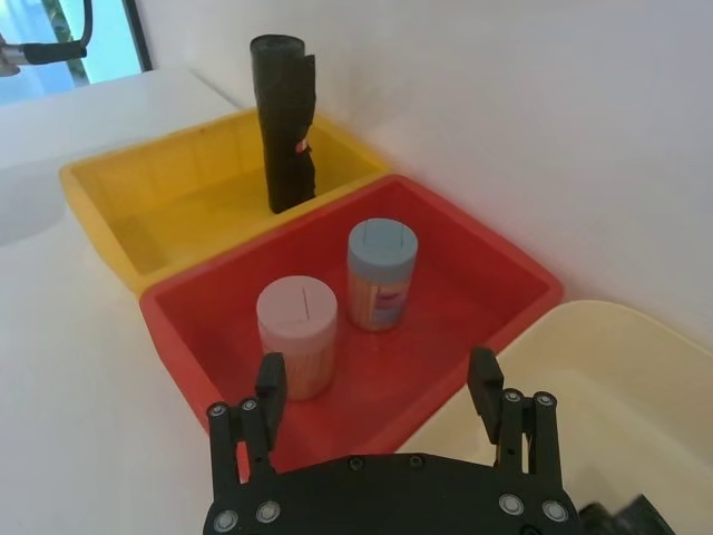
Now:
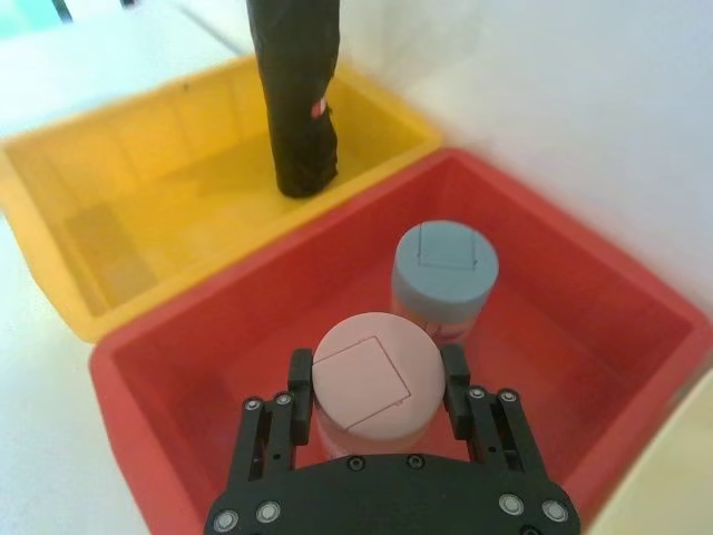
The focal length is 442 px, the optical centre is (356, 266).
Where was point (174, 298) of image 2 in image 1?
[196, 265]
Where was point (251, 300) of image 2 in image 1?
[249, 273]
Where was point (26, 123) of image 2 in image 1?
[69, 157]
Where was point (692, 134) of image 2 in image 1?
[539, 159]
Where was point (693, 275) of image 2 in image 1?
[557, 257]
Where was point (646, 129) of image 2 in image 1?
[515, 157]
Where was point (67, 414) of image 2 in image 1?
[107, 359]
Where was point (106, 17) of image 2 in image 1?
[132, 79]
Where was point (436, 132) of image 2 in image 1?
[386, 163]
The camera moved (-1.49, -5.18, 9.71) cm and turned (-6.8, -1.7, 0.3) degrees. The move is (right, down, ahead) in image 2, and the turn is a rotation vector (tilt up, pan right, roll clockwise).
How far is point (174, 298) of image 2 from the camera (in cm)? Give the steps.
Same point in image 1: (196, 265)
Lens distortion: small
Corrected for the turn = (196, 265) rotated by (6.8, 1.7, -0.3) degrees = (209, 213)
Shift in y = 213 − 298 = -85 px
Pixels from centre = 213 − 266 = -53 px
Depth = (focal length × move down − pixels from centre × move ahead) ÷ shift = (442 × (-5.18) − (-53) × 9.71) ÷ (-85) = (-2289.56 − (-514.63)) ÷ (-85) = -1774.93 ÷ (-85) = 20.9 cm
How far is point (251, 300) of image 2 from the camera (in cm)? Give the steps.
Same point in image 1: (249, 273)
Lens distortion: small
Corrected for the turn = (249, 273) rotated by (6.8, 1.7, -0.3) degrees = (262, 221)
Shift in y = 221 − 300 = -79 px
Pixels from centre = 221 − 266 = -45 px
Depth = (focal length × move down − pixels from centre × move ahead) ÷ shift = (442 × (-5.18) − (-45) × 9.71) ÷ (-79) = (-2289.56 − (-436.95)) ÷ (-79) = -1852.61 ÷ (-79) = 23.5 cm
